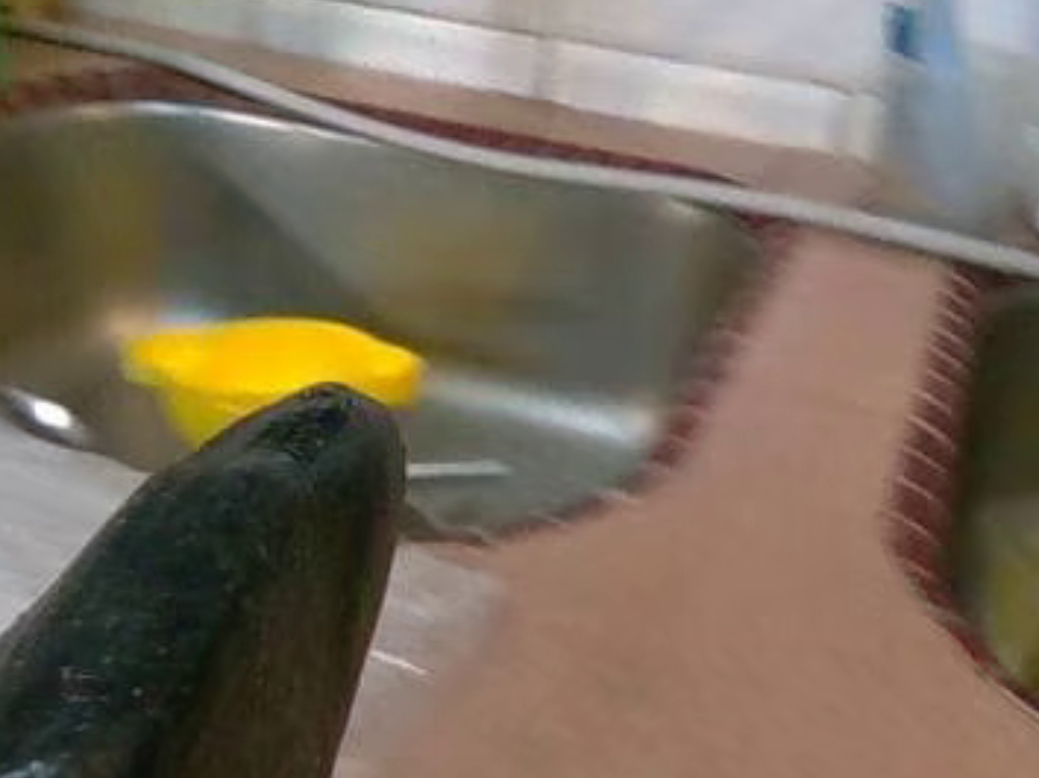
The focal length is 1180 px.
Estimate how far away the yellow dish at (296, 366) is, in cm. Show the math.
Actual size: about 11.9 cm
Opposite edges: (156, 392), (401, 347)
Size in the image = sqrt((401 - 156)^2 + (392 - 347)^2) = 249 px
Distance = focal length * actual size / size in the image = 1180 * 11.9 / 249 = 56.4 cm
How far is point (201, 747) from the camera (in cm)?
6.2
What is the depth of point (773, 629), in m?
0.289
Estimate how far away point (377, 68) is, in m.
0.698
